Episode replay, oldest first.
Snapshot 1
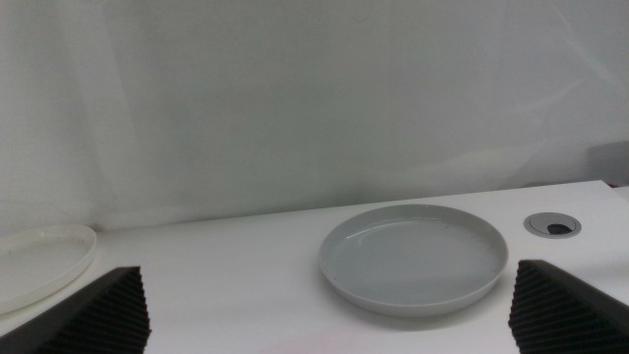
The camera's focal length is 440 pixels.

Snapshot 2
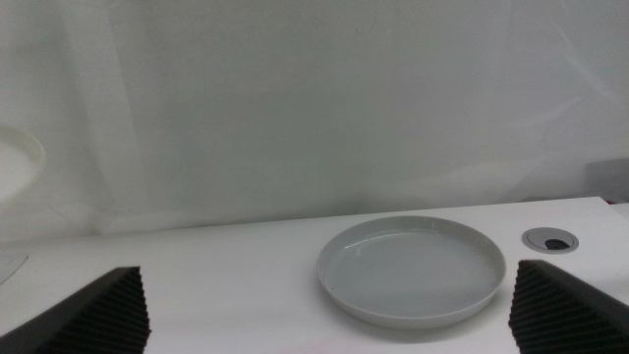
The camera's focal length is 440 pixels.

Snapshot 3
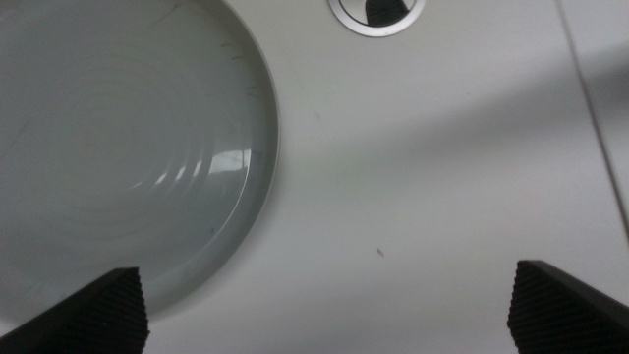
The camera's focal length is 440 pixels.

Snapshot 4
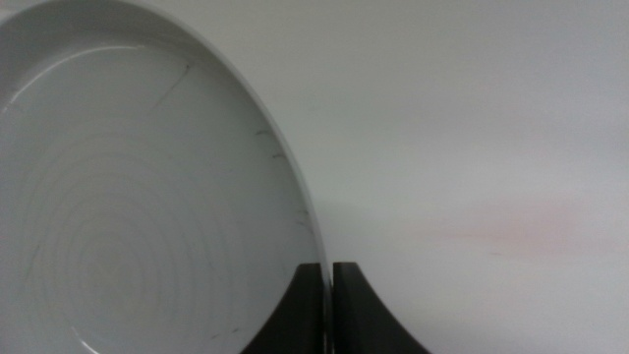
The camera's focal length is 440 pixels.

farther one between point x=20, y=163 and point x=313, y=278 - point x=20, y=163
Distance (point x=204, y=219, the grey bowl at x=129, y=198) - 3 centimetres
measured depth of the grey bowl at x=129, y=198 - 15 centimetres
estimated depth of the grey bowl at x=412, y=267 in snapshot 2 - 47 centimetres
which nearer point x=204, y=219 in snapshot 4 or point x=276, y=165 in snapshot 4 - point x=204, y=219 in snapshot 4
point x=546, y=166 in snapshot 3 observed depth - 24 centimetres
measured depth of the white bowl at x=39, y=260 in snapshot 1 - 59 centimetres
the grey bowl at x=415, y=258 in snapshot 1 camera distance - 46 centimetres
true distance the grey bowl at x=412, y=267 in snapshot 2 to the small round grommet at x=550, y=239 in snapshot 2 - 16 centimetres
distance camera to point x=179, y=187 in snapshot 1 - 62 centimetres
